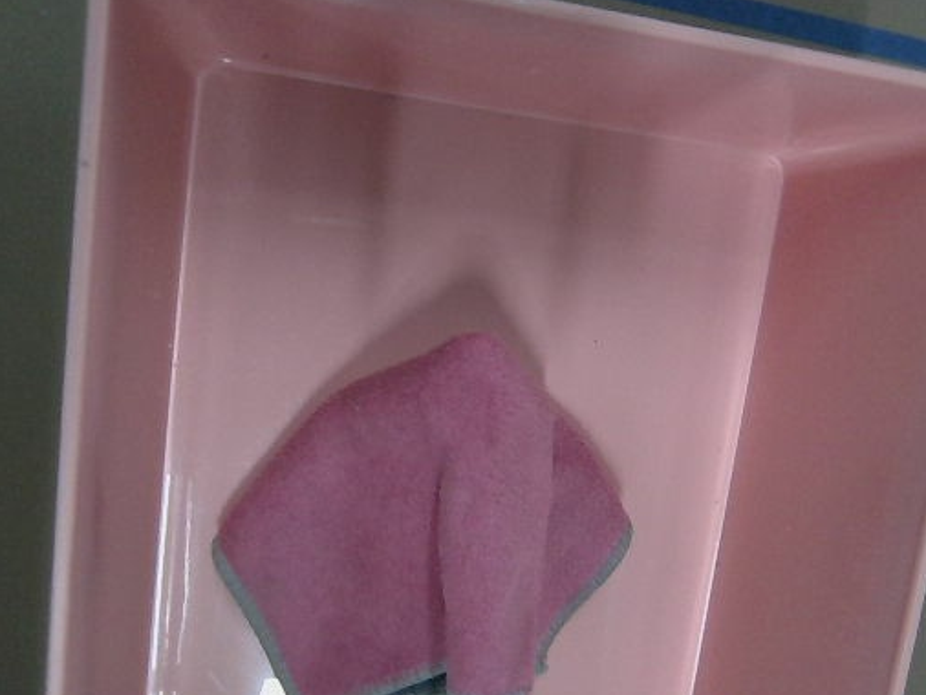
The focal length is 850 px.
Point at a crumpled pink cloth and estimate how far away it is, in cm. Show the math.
Location: (436, 536)
Edge pixels: (260, 643), (602, 461)
Size in the image = √((602 − 260)² + (643 − 461)²) = 387 px
Physical size ≈ 14.4 cm
Depth = focal length × physical size / size in the image = 850 × 14.4 / 387 = 31.6 cm
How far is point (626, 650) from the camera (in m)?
0.350
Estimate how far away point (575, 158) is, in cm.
31.3
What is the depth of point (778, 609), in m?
0.314
